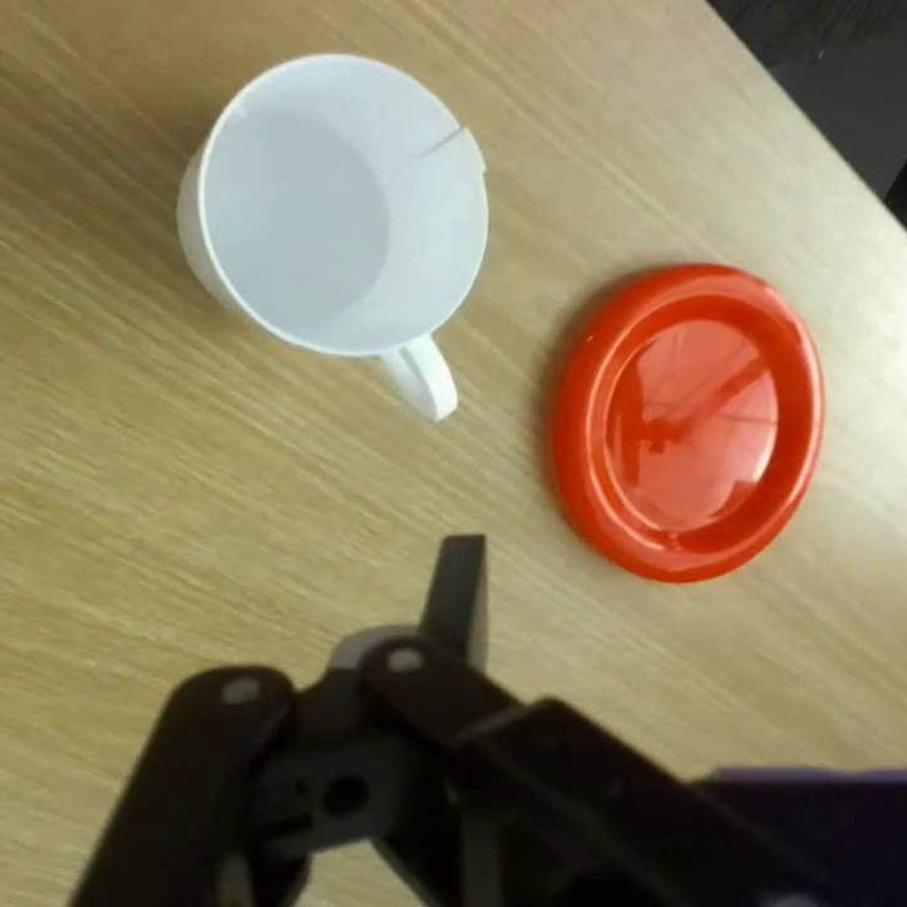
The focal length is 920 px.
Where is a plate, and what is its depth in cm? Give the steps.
Position in the image: (692, 423)
Edge pixels: (685, 265), (685, 582)
Span in pixels = 582 − 265 = 317 px
Physical span ≈ 13.0 cm
Depth = focal length × physical span ÷ span in pixels = 920 × 13.0 ÷ 317 = 37.7 cm
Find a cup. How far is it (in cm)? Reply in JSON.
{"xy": [334, 214], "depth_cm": 29.8}
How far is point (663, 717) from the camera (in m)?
0.41
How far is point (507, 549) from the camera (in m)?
0.35
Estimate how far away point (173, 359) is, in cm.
28.8
